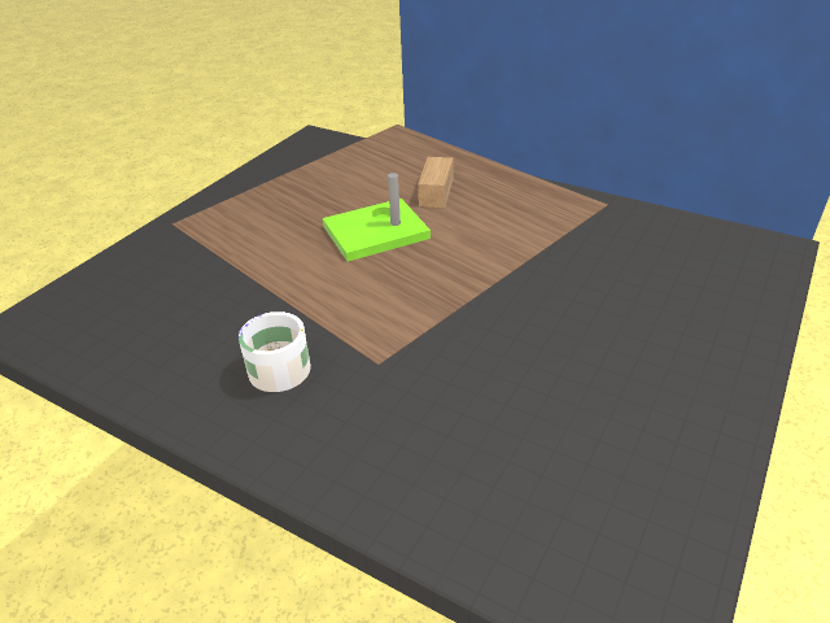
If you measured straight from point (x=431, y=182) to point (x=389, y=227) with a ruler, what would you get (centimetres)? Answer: 8.8 cm
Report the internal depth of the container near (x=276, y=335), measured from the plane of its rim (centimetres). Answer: 3.9 cm
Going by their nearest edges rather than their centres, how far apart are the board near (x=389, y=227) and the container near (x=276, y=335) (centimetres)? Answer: 14.8 cm
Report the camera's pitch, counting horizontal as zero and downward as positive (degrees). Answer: 39 deg
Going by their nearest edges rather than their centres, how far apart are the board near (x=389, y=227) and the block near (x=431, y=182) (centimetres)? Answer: 1.9 cm
